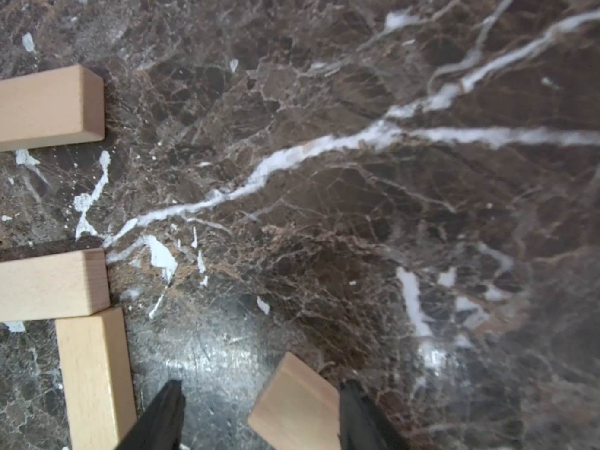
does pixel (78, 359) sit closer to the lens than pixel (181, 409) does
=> nope
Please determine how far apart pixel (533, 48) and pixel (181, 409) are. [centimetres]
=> 16.7
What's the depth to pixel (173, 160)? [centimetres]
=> 13.2
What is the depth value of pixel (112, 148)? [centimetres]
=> 13.6
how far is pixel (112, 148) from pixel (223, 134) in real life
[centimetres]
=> 6.1
